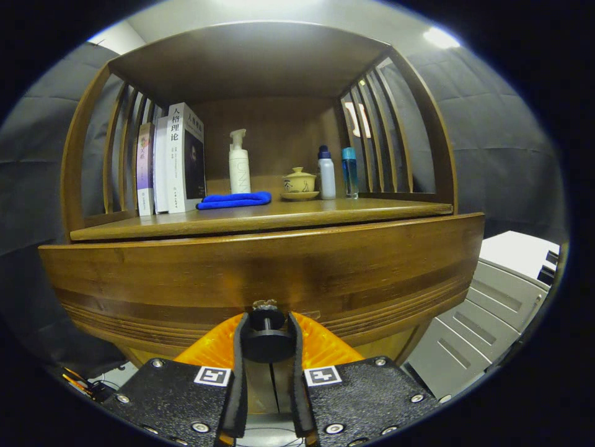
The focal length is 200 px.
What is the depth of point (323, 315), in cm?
15.7
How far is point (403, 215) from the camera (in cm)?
18.5
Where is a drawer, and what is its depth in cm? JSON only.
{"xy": [263, 274], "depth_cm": 14.7}
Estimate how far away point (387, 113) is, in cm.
28.5
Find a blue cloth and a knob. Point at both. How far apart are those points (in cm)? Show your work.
Blue cloth: pixel (233, 200), depth ≈ 38.4 cm
Knob: pixel (266, 338), depth ≈ 11.4 cm
Gap across the image ≈ 16.2 cm
Depth gap = 38.4 - 11.4 = 27.0 cm
Total distance = sqrt(gap across the image^2 + depth gap^2) = sqrt(16.2^2 + 27.0^2) = 31.5 cm
